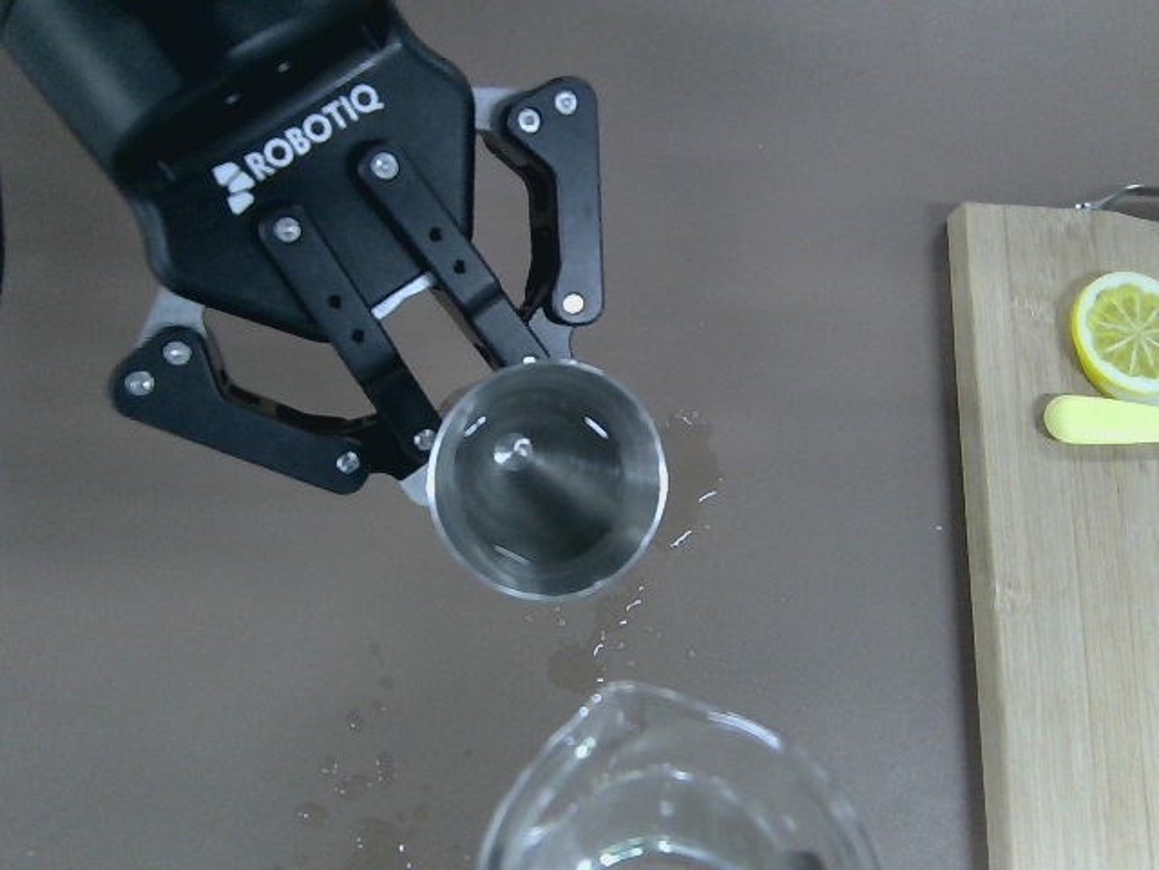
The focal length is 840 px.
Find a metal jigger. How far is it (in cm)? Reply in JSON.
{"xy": [545, 472], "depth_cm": 19.2}
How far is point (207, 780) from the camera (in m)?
0.334
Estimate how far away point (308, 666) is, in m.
0.346
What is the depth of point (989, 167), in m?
0.421
